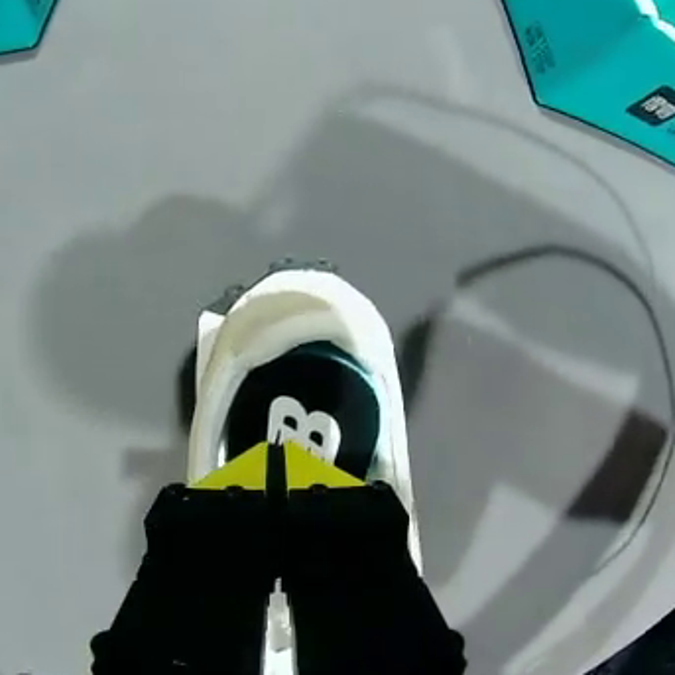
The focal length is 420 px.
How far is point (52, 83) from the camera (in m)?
0.235
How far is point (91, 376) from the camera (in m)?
0.219
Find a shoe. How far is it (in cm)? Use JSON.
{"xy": [296, 363], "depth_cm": 14.3}
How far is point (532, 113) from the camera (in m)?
0.272
